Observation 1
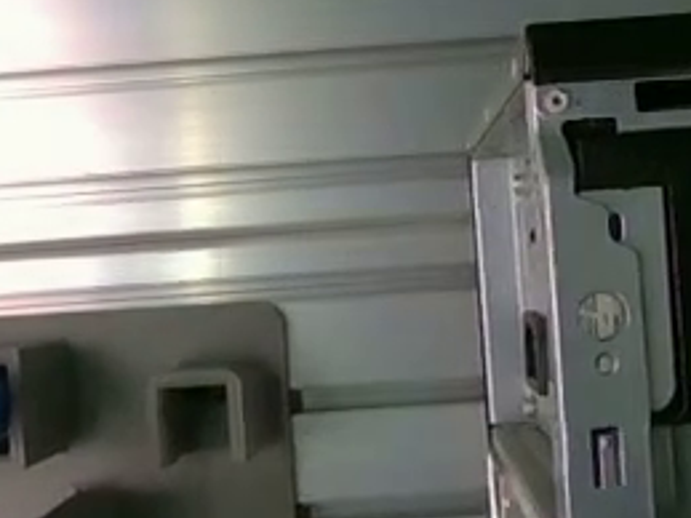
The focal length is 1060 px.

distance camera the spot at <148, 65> Somewhere near 0.378m.
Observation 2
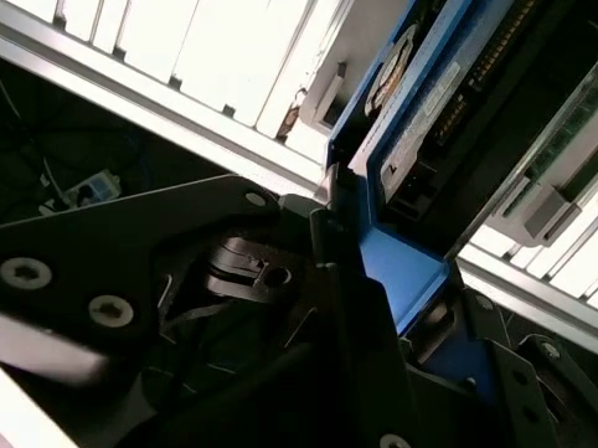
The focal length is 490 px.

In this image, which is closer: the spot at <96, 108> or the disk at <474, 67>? the disk at <474, 67>
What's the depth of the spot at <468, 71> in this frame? Estimated at 0.118m.
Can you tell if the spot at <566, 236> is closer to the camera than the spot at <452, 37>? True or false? false
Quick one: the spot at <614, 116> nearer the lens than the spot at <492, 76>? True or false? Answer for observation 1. true
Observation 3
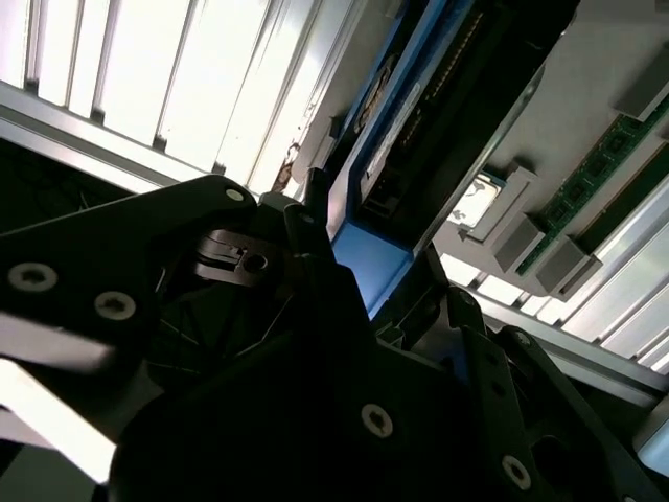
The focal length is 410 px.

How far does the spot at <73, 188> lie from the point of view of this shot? 1.177m from the camera.
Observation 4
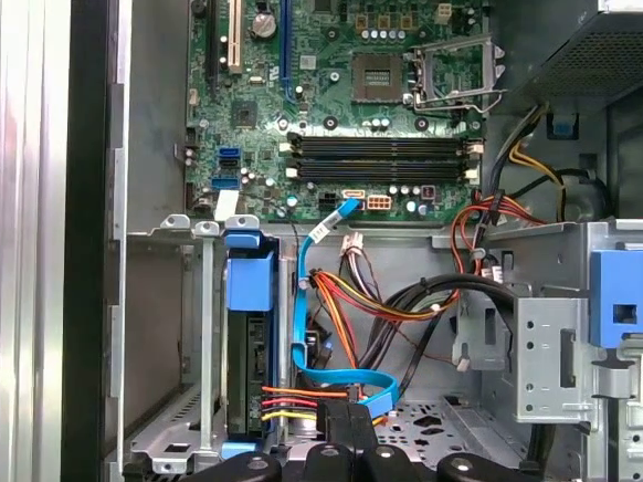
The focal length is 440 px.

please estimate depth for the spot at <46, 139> The camera is 0.386m from the spot at <46, 139>.
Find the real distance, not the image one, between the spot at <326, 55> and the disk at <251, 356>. They're about 0.261m apart.
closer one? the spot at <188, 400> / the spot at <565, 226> Should be the spot at <565, 226>.
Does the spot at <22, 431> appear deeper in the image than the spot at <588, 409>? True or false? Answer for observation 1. true
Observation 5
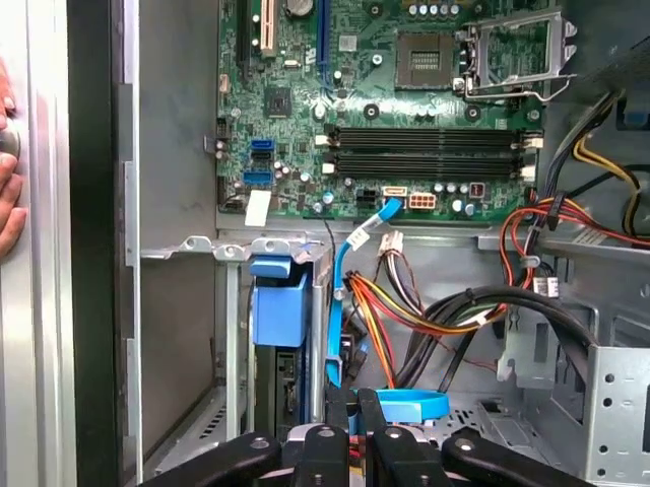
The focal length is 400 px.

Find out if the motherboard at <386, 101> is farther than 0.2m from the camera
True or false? true
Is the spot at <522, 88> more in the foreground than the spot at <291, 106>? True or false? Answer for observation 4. true
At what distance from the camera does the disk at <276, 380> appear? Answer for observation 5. Somewhere near 0.185m.
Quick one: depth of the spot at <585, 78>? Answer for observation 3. The camera is 0.228m from the spot at <585, 78>.
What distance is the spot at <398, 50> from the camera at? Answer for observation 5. Depth: 0.298m.
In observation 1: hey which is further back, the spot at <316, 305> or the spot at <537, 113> The spot at <316, 305>, it's more distant.
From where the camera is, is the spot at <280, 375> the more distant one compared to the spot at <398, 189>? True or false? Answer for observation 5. false
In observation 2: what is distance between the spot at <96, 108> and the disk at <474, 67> They're about 1.259m apart.
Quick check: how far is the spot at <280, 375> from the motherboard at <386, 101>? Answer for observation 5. About 0.217m, straight-line.
